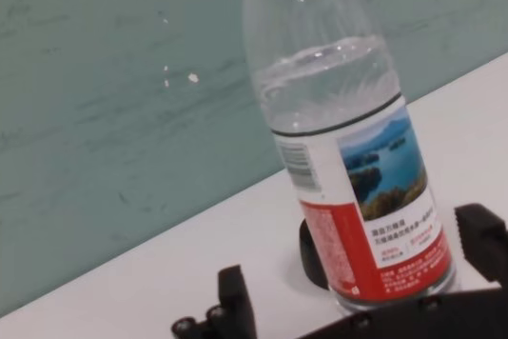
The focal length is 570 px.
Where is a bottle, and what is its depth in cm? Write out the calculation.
Pixel: (323, 76)
Opposite edges: (268, 123), (397, 80)
Size in pixels = √((397 − 268)² + (123 − 80)²) = 136 px
Physical size ≈ 6.0 cm
Depth = focal length × physical size / size in pixels = 570 × 6.0 / 136 = 25.1 cm
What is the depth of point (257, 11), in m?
0.25
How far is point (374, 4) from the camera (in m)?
0.60
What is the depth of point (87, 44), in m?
0.49
